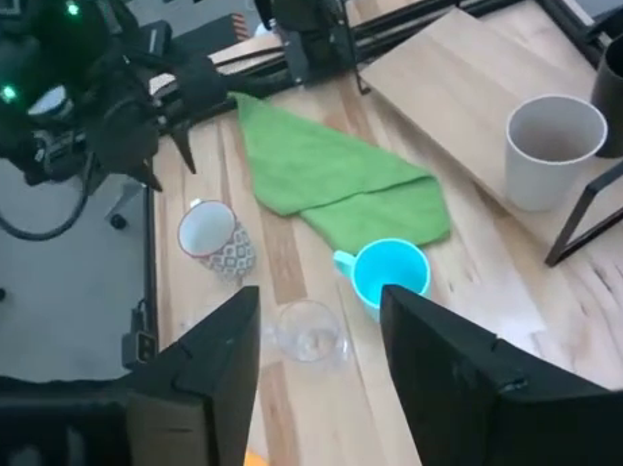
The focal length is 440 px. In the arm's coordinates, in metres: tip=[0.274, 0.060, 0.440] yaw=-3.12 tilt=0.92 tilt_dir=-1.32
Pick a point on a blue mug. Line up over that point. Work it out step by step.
Blue mug: at (389, 262)
Where the gripper would land: (404, 439)
Error right in the picture ~ 0.010 m, ignoring height (the point only appears left of the landing spot because of the viewpoint)
Error up in the picture ~ 0.190 m
Picture right, in the arm's axes = (cos(yaw), sin(yaw)) = (cos(-3.12), sin(-3.12)) = (-1.000, -0.022)
Picture up, in the arm's axes = (-sin(yaw), cos(yaw)) = (0.022, -1.000)
Move = error right * picture right + error up * picture up = 0.010 * (-1.000, -0.022) + 0.190 * (0.022, -1.000) = (-0.006, -0.190) m
New position = tip + move = (0.274, 0.060) + (-0.006, -0.190) = (0.268, -0.130) m
Length of the move = sqrt((-0.006)**2 + (-0.190)**2) = 0.190 m
Already lined up (within 0.02 m)? 0.190 >= 0.02, so no
